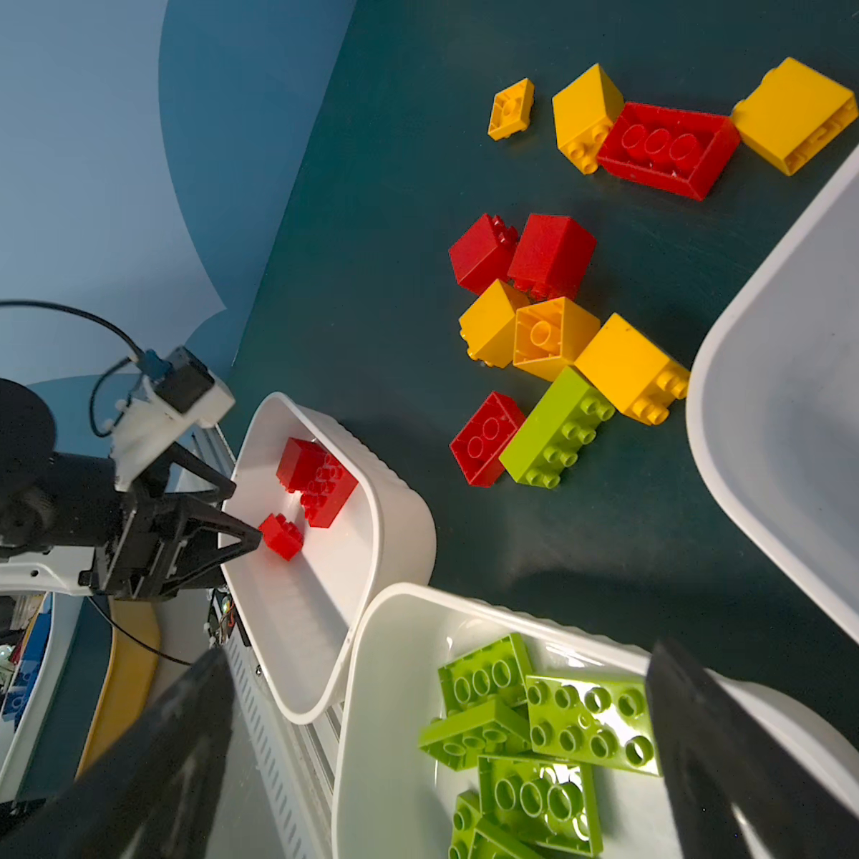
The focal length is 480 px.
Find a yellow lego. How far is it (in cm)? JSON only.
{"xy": [799, 109], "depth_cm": 21.4}
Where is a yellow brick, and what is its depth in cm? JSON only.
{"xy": [590, 102], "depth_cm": 28.4}
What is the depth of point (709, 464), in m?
0.164
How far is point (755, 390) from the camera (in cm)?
18.7
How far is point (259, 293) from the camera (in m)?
0.713
